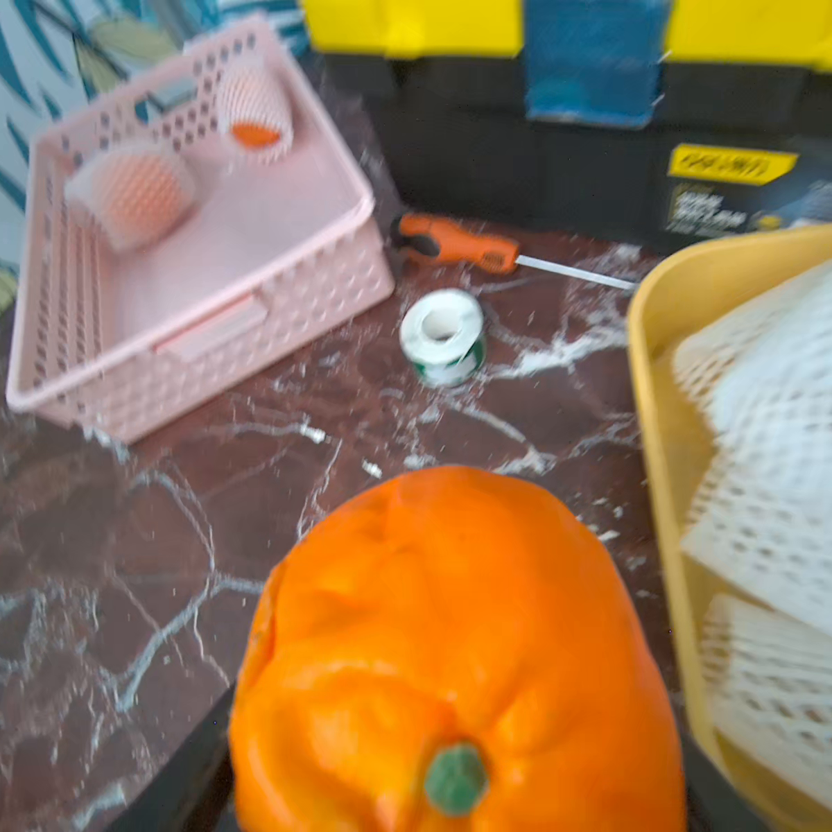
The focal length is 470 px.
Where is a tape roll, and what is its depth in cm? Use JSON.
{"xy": [444, 322], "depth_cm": 31.1}
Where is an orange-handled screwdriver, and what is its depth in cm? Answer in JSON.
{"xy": [430, 235], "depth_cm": 34.2}
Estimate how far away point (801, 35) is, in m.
0.18
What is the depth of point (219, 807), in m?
0.06
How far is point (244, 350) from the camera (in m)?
0.33
